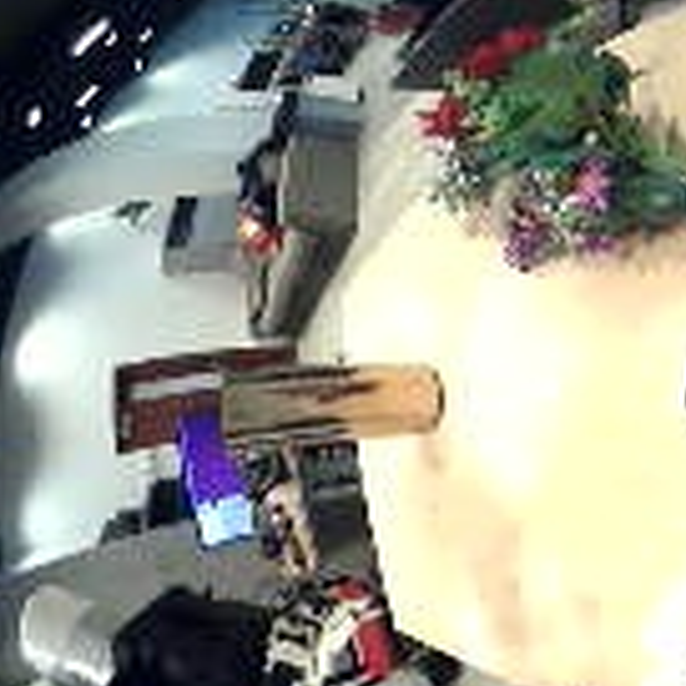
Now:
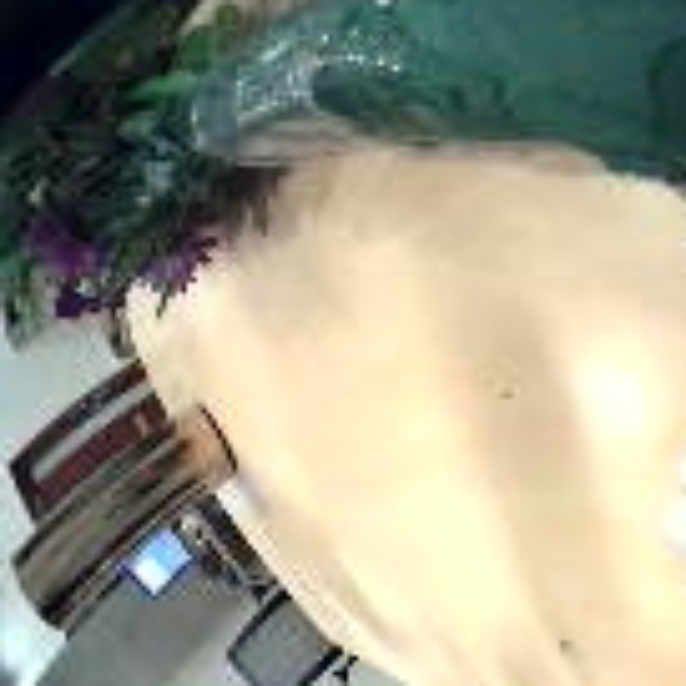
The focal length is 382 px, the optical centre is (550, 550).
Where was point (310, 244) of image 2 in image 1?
[659, 281]
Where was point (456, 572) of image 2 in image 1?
[665, 501]
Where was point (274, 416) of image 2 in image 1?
[549, 381]
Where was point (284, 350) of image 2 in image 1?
[601, 340]
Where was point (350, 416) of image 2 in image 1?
[640, 386]
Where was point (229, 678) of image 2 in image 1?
hidden
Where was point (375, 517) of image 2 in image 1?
[610, 460]
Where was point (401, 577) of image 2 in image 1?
[597, 516]
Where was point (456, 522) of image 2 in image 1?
out of view
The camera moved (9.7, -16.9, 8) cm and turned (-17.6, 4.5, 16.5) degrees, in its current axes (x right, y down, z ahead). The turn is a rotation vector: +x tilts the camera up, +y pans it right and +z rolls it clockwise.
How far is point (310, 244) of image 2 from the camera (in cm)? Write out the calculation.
Same point in image 1: (659, 281)
Lens distortion: too large to triangulate
Estimated depth ≈ 11.0 cm
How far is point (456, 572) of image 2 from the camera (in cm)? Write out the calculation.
Same point in image 1: (665, 501)
Lens distortion: small
Corrected for the turn = (665, 501) rotated by (17.6, -4.5, -16.5) degrees = (606, 346)
Parallax in y = 346 − 572 = -226 px
Pixels from centre = 346 − 550 = -204 px
Depth = (focal length × move down − pixels from centre × move ahead) / parallax = (382 × (-16.9) − (-204) × 8) / (-226) = (-6455.8 − (-1632)) / (-226) = -4823.8 / (-226) = 21.3 cm
